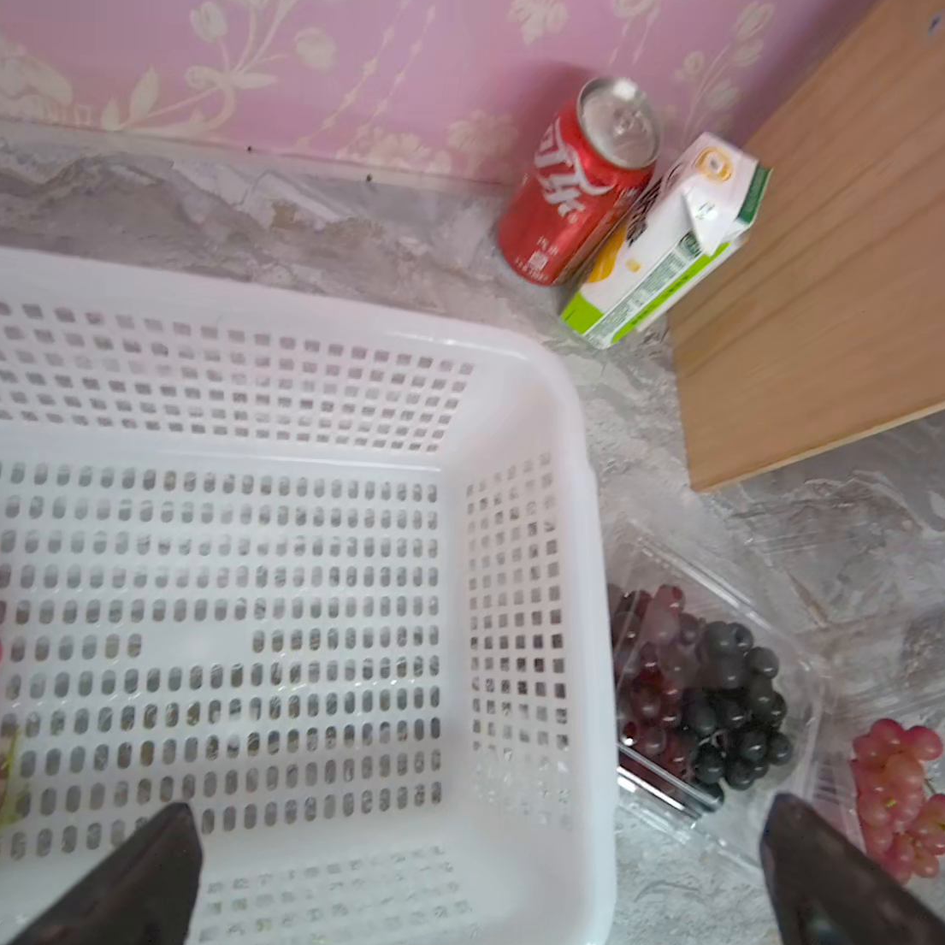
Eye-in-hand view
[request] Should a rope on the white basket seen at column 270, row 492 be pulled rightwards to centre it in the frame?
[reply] Yes.
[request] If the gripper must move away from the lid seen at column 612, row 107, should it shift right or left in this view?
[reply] Left.
